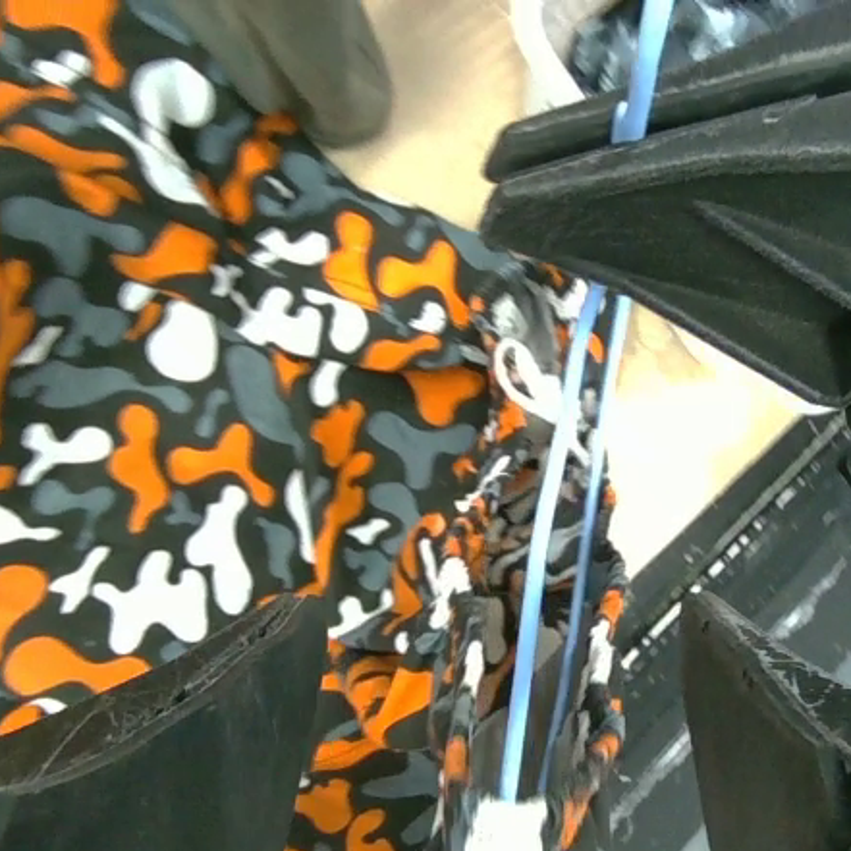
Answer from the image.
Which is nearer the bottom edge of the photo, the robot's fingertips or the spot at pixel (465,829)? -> the spot at pixel (465,829)
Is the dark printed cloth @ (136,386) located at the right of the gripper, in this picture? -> no
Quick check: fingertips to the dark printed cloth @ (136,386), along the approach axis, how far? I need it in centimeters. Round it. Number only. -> 22
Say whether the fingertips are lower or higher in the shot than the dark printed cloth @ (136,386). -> lower
